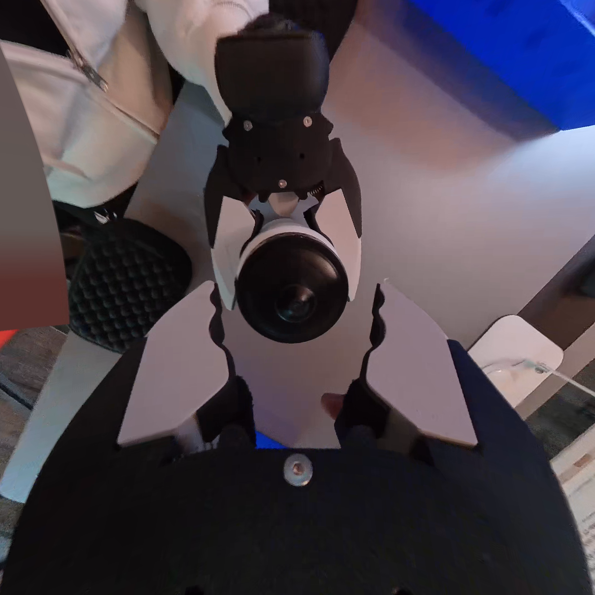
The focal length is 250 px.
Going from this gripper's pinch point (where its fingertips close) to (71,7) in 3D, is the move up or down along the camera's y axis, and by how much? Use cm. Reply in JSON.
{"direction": "up", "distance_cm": 18.5}

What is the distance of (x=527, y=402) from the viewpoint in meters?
0.467

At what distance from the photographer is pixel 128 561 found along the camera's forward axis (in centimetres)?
3.9

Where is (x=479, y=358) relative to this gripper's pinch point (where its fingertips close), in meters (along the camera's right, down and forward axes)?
(0.309, 0.111, 0.277)

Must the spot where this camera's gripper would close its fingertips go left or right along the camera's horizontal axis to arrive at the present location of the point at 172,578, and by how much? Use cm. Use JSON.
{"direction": "left", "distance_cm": 1.7}

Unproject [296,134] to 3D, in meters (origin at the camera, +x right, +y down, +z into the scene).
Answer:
(-0.001, -0.110, 0.169)

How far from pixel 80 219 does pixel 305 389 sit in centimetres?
48.6

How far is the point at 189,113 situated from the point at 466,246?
0.399 m

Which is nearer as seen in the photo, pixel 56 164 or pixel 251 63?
pixel 251 63

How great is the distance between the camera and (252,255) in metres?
0.137

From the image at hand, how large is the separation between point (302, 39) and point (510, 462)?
0.138 meters

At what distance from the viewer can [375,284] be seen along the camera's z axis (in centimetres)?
36.9

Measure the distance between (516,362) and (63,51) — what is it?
0.671m

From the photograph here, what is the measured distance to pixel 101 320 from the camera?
33.3 centimetres

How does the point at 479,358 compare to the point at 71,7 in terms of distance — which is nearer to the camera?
the point at 71,7

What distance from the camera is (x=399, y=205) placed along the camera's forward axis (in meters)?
0.335

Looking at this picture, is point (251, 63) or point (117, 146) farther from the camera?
point (117, 146)

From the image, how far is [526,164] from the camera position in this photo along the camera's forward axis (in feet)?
1.084

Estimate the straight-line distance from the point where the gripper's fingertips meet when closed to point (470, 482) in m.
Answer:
0.110

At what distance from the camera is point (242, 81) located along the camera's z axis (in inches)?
3.67

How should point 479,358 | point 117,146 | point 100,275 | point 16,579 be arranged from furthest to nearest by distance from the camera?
point 479,358 > point 100,275 > point 117,146 > point 16,579

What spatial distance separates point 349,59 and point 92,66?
249 millimetres

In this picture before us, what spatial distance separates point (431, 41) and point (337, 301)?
343 mm

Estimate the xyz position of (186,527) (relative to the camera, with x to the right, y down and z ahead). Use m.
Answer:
(-0.019, 0.039, 0.042)

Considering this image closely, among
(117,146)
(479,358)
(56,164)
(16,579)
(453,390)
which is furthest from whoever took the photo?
(479,358)

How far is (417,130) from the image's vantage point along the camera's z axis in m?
0.308

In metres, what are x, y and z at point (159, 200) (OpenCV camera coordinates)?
(-0.171, -0.120, 0.311)
